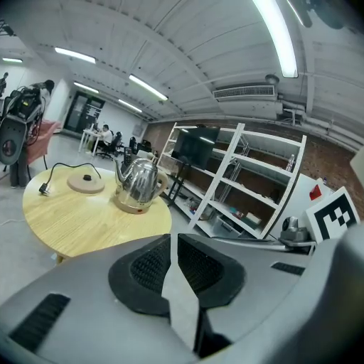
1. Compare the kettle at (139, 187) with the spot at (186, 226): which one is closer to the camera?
The kettle at (139, 187).
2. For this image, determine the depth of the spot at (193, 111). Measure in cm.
359.7 centimetres.
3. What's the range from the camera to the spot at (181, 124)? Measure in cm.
387.7 centimetres.
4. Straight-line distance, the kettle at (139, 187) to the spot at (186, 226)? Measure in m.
1.675 metres.
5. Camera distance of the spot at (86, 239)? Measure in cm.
17.3 centimetres.
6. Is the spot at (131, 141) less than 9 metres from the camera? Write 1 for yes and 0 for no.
1
